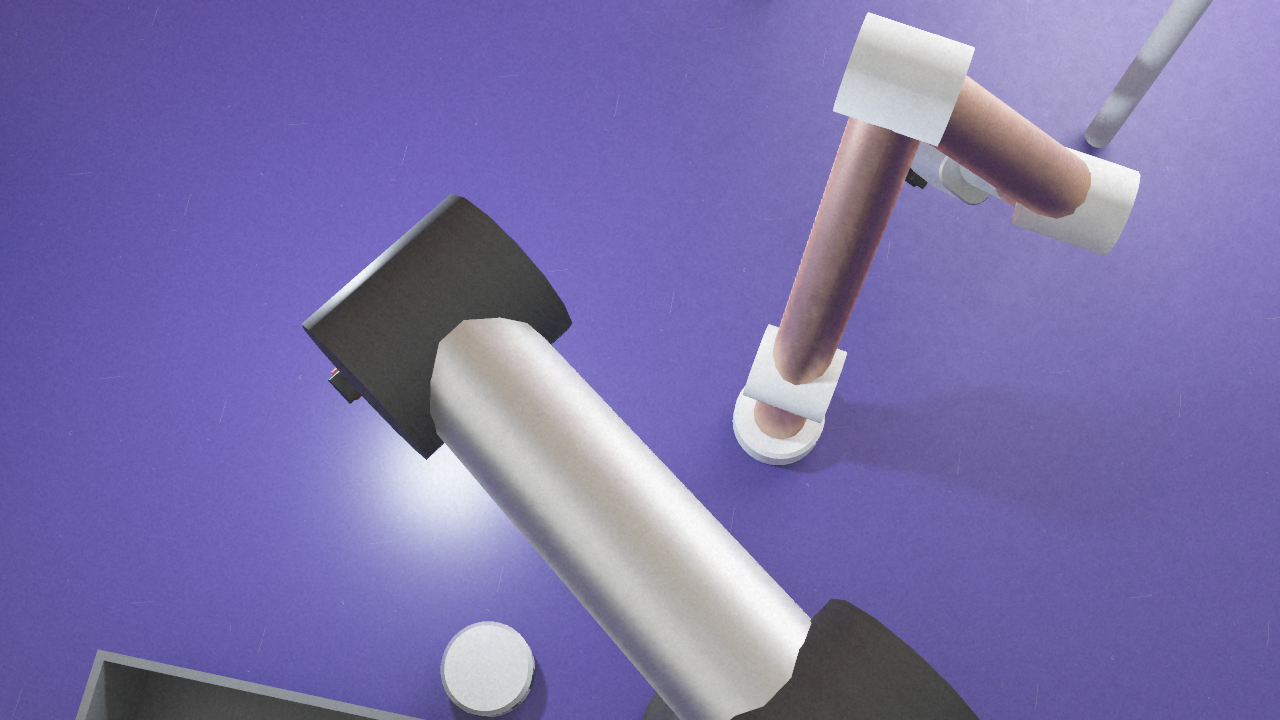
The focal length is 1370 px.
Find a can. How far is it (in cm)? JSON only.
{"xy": [487, 669], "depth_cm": 125.1}
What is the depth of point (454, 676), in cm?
124.9
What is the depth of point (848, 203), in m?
0.968
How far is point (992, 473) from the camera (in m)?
1.340
